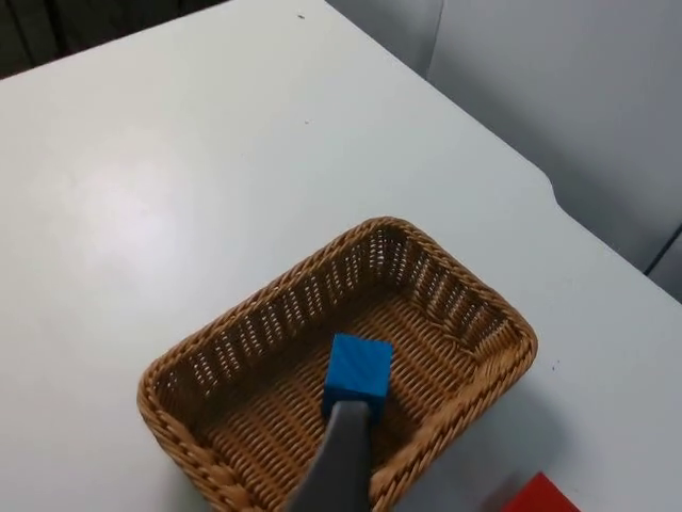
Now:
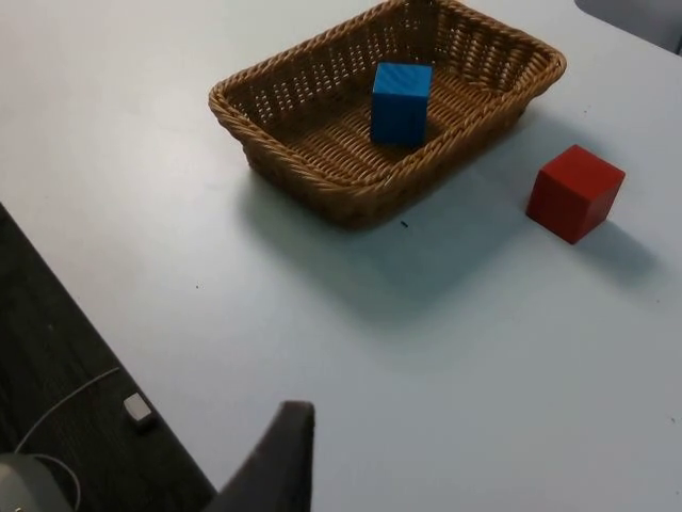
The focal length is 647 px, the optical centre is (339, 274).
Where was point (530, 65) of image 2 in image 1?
[498, 330]
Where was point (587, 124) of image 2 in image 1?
[554, 387]
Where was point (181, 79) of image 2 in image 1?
[117, 291]
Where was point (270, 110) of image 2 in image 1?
[210, 374]
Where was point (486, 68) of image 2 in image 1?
[452, 314]
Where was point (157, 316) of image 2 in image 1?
out of view
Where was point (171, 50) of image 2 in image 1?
[108, 242]
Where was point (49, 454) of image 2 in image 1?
out of view
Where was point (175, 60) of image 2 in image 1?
[112, 258]
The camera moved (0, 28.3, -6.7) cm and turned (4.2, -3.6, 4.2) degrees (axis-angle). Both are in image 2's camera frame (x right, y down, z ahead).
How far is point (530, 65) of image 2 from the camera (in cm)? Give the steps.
Match in image 1: (498, 330)
Lens distortion: small
Without the rotation = (498, 330) rotated by (-4.2, 3.6, -4.2) degrees = (549, 366)
Shift in y = 366 - 65 = 301 px
Pixels from centre = 366 - 274 = 92 px
Depth = (focal length × move down - pixels from centre × move ahead) / shift = (647 × 28.3 - 92 × (-6.7)) / 301 = (18310.1 - (-616.4)) / 301 = 18926.5 / 301 = 62.9 cm
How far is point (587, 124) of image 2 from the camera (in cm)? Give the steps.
Match in image 1: (554, 387)
Lens distortion: small
Without the rotation = (554, 387) rotated by (-4.2, 3.6, -4.2) degrees = (614, 422)
Shift in y = 422 - 124 = 298 px
Pixels from centre = 422 - 274 = 148 px
Depth = (focal length × move down - pixels from centre × move ahead) / shift = (647 × 28.3 - 148 × (-6.7)) / 298 = (18310.1 - (-991.6)) / 298 = 19301.7 / 298 = 64.8 cm
